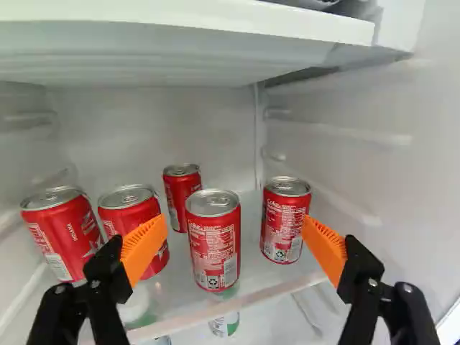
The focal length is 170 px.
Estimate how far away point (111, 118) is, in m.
0.305
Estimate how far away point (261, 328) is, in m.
0.309
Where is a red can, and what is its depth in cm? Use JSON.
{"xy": [286, 194], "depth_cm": 19.0}
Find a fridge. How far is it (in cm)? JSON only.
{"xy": [254, 91], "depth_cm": 36.1}
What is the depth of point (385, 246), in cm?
17.6
